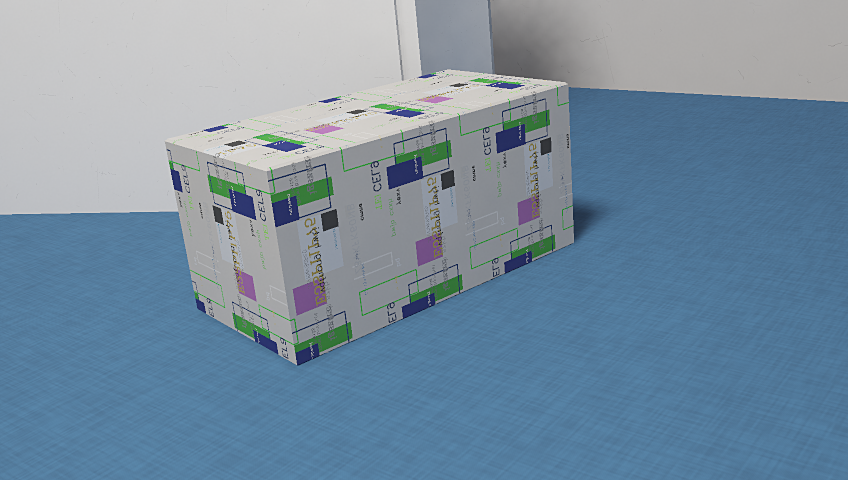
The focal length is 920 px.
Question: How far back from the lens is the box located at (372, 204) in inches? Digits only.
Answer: 11.8

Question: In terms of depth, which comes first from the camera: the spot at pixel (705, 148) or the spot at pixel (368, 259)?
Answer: spot at pixel (368, 259)

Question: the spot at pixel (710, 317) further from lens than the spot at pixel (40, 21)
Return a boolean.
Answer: False

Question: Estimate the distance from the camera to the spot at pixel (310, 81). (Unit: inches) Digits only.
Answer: 16.7

